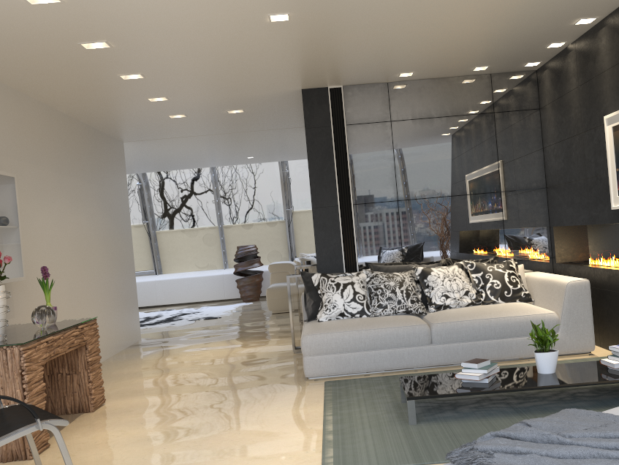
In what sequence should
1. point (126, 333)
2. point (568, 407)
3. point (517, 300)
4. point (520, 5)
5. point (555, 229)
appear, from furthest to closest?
point (126, 333)
point (555, 229)
point (517, 300)
point (520, 5)
point (568, 407)

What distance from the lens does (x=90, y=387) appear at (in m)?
5.34

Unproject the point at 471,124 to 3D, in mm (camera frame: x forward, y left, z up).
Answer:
(7110, -1782, 1189)

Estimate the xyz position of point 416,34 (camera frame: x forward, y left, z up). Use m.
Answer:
(5.48, -0.90, 1.67)

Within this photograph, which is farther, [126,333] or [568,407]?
[126,333]

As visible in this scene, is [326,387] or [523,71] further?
[523,71]

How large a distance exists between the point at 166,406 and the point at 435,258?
10.9 ft

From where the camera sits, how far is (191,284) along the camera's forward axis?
1474 cm

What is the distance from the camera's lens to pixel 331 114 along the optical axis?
7133 mm

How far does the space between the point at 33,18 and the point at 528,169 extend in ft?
16.7

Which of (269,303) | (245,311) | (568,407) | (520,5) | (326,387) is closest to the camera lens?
(568,407)

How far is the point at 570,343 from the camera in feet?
18.7

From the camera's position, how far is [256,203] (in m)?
14.9

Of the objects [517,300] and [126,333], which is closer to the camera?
[517,300]

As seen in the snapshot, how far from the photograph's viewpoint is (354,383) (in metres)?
5.43

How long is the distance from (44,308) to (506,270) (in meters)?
4.29

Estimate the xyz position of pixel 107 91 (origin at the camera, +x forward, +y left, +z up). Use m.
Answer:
(6.56, 2.01, 1.41)

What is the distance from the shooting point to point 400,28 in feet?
17.3

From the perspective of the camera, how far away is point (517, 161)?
7.10 metres

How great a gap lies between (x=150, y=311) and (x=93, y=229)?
6411mm

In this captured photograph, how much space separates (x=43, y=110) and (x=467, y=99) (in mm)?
4505

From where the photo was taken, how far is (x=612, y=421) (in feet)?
7.99

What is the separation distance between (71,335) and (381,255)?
11.1 ft
